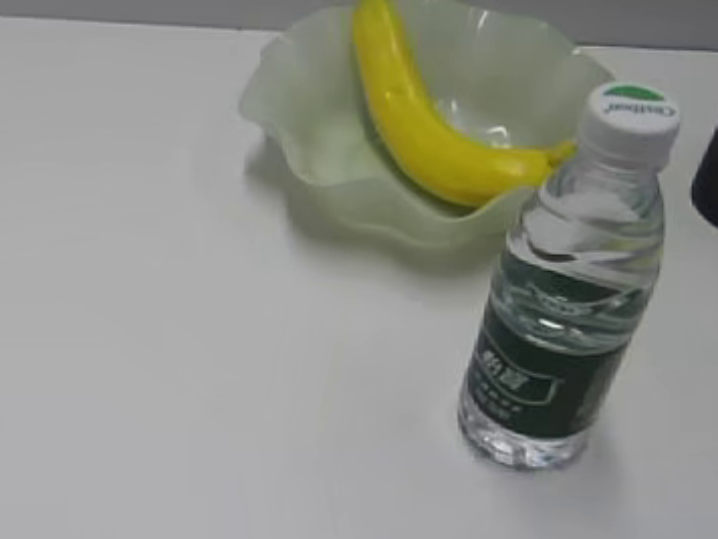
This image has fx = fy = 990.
Query: In a re-render with exponential distance fog, which would show weaker contrast, the banana or the upright bottle at (565,301)?
Result: the banana
Query: If this photo were mirrored left to right, would the upright bottle at (565,301) end up on the left half?
Result: yes
Query: Is the claim 'the upright bottle at (565,301) is nearer the camera than the banana' true?
Result: yes
Query: Which way should the upright bottle at (565,301) slide to get farther from the centre of the photo, right or left?
Result: right
